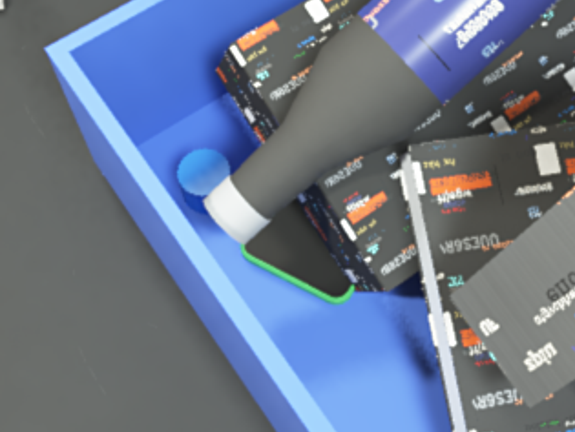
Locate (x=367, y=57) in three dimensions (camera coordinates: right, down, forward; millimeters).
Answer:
(36, -71, 415)

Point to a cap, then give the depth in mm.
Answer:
(201,177), 528 mm

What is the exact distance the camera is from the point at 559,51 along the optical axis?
0.501 metres

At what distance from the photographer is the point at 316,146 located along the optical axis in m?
0.434

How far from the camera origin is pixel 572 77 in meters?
0.501

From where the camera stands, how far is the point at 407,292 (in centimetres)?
52.4

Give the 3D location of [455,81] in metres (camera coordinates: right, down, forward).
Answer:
(0.077, -0.062, 0.423)

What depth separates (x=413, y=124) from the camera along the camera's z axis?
431 mm

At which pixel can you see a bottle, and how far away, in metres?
(433, 30), 0.409 metres

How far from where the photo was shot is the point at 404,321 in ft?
1.698

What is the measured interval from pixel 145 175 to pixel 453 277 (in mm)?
153

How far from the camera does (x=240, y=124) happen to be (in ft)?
1.875

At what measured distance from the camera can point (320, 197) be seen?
477 millimetres
